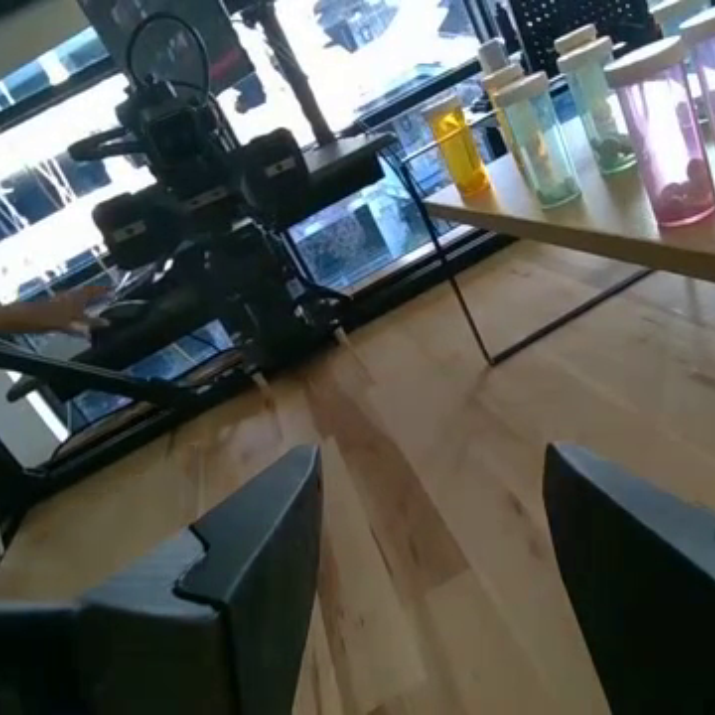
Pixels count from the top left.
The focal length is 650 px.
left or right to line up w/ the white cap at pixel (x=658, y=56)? right
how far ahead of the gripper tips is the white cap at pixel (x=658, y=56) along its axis roughly 142 millimeters
